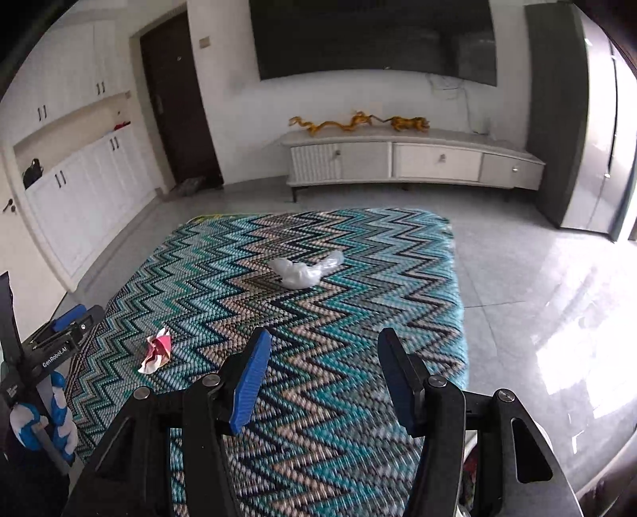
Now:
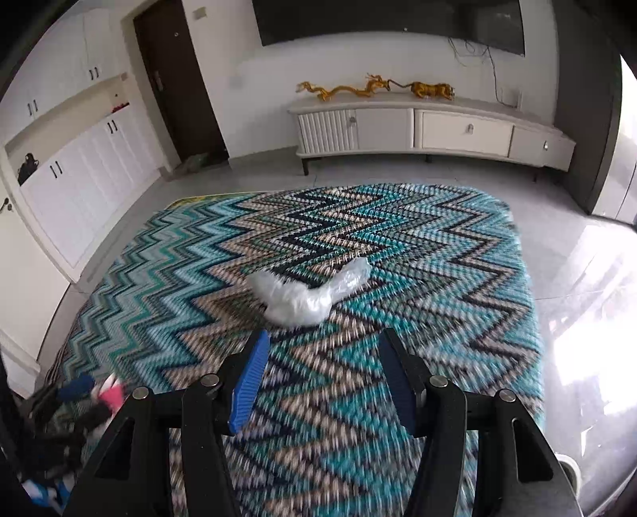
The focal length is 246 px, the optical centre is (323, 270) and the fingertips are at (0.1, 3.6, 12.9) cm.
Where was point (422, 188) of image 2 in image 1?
[382, 210]
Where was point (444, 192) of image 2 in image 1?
[398, 213]
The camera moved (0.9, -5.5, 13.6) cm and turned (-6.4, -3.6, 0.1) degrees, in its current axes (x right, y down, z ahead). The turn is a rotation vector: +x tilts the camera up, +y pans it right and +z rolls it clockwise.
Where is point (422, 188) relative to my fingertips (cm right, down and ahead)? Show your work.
Match in image 1: (382, 210)
Lens distortion: too large to triangulate
Depth by eye ≈ 28.3 cm
Right of the camera ≈ 12.6 cm
Down from the camera ≈ -10.5 cm
Offset = (right, down, depth) − fingertips = (12.6, -10.5, 28.3) − (0.1, 3.6, 12.9) = (12.5, -14.1, 15.4) cm
If I closed now, would that point be between the fingertips? no
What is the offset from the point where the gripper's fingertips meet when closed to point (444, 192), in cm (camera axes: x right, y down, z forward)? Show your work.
Match in image 1: (398, 213)
Lens distortion: too large to triangulate
Depth by eye ≈ 27.3 cm
Right of the camera ≈ 15.3 cm
Down from the camera ≈ -9.9 cm
Offset = (right, down, depth) − fingertips = (15.3, -9.9, 27.3) − (0.1, 3.6, 12.9) = (15.2, -13.5, 14.4) cm
If I closed now, would that point be between the fingertips? no
